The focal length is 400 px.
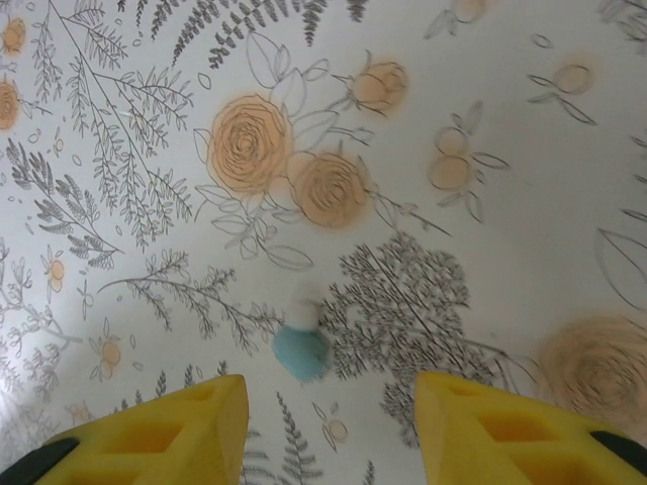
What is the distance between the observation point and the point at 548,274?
0.386ft

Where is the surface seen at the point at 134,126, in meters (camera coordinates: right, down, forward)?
(-0.091, -0.055, 0.186)

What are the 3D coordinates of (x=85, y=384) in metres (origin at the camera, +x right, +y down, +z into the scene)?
(-0.130, 0.077, 0.210)

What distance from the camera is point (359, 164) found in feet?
0.46

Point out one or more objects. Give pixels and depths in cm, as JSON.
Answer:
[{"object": "table", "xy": [505, 152], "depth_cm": 12.1}, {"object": "blue earbud", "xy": [301, 352], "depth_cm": 13.9}]

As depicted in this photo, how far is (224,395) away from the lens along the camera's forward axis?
0.257 feet

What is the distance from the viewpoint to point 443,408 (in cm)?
7.3

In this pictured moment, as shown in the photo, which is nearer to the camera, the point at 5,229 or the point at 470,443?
the point at 470,443

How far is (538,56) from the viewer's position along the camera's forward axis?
4.57 inches

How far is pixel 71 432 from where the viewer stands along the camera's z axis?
0.07 metres

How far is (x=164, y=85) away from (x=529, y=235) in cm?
16.2

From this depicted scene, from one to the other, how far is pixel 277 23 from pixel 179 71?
5.2 cm

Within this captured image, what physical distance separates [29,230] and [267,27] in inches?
7.13

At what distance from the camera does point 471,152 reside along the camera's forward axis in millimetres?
125

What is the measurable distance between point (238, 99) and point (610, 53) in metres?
0.13

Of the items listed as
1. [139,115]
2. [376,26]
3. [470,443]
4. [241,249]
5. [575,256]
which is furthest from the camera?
[139,115]

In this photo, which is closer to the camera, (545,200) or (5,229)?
(545,200)

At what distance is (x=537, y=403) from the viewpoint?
7.3 cm
